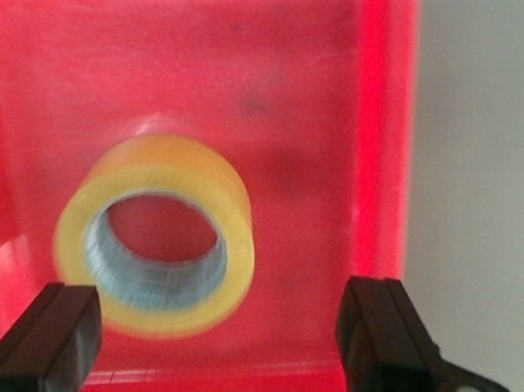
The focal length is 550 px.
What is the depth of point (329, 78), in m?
0.329
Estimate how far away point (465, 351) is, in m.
0.398
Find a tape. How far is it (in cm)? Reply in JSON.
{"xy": [152, 299], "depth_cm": 33.6}
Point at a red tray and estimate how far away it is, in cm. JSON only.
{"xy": [252, 34], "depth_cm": 32.0}
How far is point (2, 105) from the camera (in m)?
0.328
